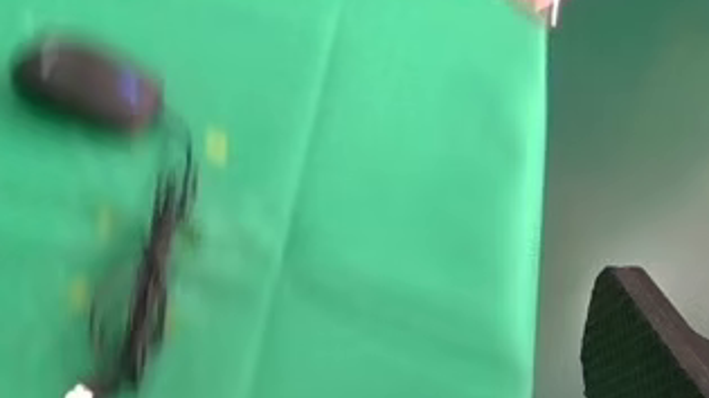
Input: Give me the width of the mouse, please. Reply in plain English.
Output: About 50 millimetres, judging by the image.
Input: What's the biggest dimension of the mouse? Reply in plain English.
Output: It measures roughly 96 millimetres.
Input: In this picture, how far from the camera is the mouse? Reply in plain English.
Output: 621 millimetres from the camera.
